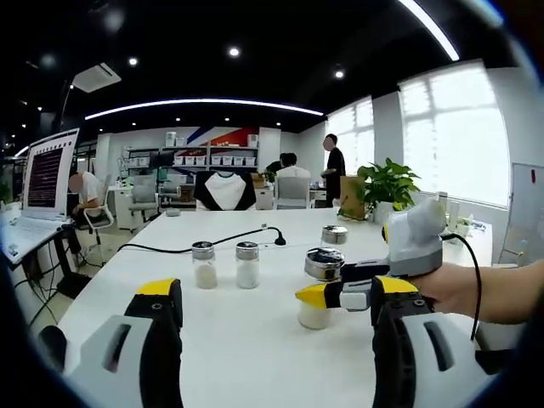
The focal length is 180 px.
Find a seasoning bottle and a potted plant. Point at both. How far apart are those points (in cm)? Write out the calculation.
Seasoning bottle: pixel (246, 250), depth ≈ 31.2 cm
Potted plant: pixel (389, 184), depth ≈ 75.4 cm
Gap in the image plane ≈ 62.7 cm
Depth gap = 75.4 − 31.2 = 44.2 cm
Straight-line distance = √(gap in the image plane² + depth gap²) = √(62.7² + 44.2²) = 76.7 cm
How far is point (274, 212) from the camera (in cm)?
110.0
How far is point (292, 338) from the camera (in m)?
0.196
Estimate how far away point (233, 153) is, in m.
4.805
